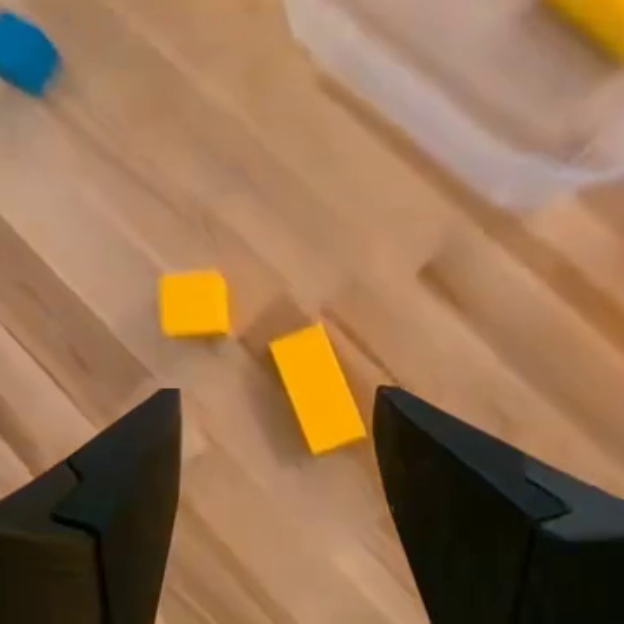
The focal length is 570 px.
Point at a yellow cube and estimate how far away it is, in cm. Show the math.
Position in the image: (193, 302)
Endpoints: (158, 304), (229, 304)
Size in pixels = 229 − 158 = 71 px
Physical size ≈ 3.6 cm
Depth = focal length × physical size ÷ size in pixels = 570 × 3.6 ÷ 71 = 28.9 cm
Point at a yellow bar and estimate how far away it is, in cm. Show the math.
Position in the image: (319, 389)
Endpoints: (293, 331), (340, 446)
Size in pixels = √((340 − 293)² + (446 − 331)²) = 124 px
Physical size ≈ 6.2 cm
Depth = focal length × physical size ÷ size in pixels = 570 × 6.2 ÷ 124 = 28.5 cm
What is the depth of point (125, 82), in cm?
33.3
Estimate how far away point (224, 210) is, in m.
0.316
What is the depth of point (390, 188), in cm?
30.6
